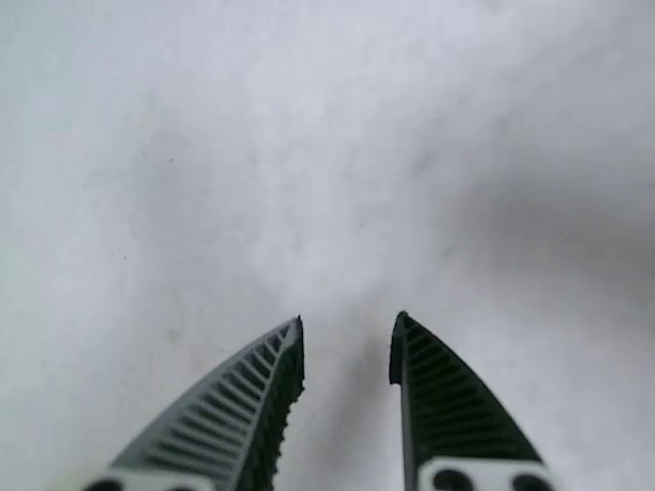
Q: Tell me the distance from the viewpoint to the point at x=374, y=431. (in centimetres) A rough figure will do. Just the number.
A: 13
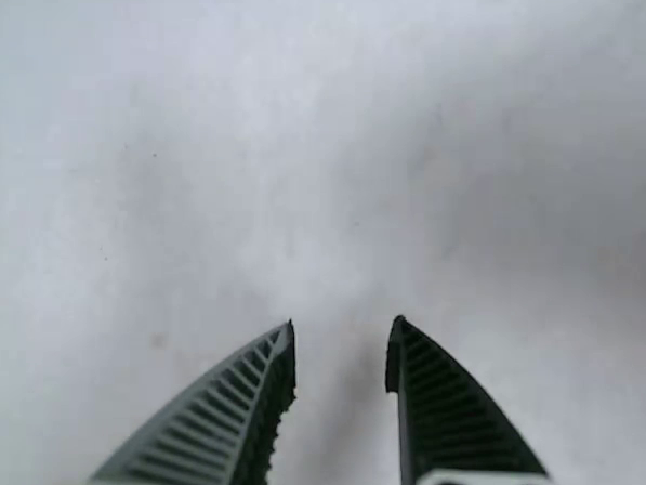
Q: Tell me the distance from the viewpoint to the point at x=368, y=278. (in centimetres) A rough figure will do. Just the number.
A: 14
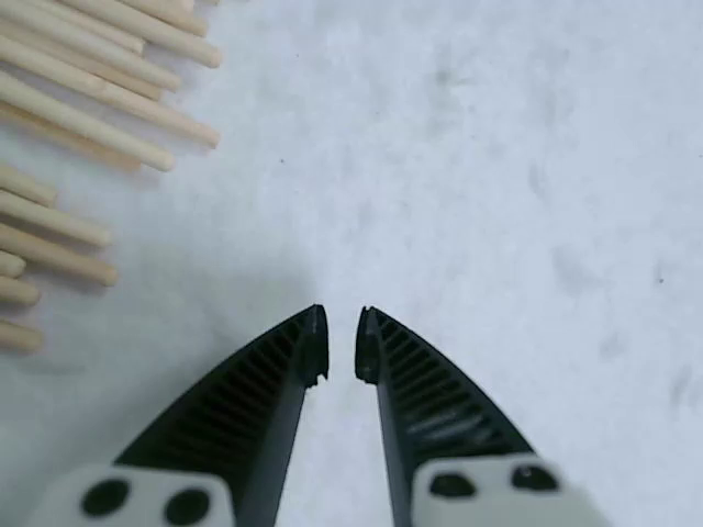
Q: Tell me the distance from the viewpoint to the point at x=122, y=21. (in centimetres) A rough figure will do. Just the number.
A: 13
